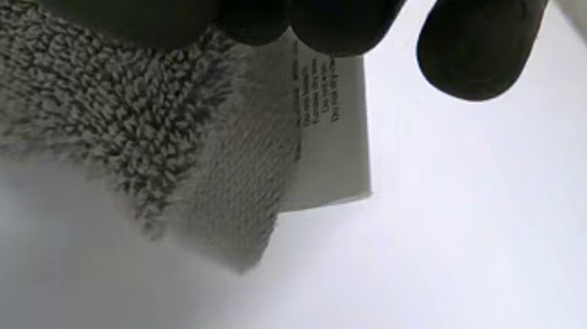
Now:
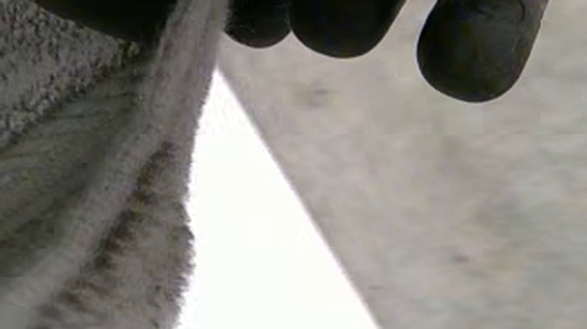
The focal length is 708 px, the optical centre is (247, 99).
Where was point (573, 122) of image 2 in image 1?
out of view
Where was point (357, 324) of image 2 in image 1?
out of view
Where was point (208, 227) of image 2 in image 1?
[581, 139]
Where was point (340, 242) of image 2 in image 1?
out of view
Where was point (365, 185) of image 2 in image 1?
out of view
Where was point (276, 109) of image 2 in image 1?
out of view
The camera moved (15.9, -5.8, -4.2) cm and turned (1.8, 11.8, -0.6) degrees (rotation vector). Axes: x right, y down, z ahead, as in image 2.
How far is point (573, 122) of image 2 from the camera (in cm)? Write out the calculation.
In image 1: out of view, so can't triangulate
Depth by eye ≈ 57.6 cm
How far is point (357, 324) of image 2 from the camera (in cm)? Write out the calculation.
In image 1: out of view, so can't triangulate
Depth by eye ≈ 65.1 cm
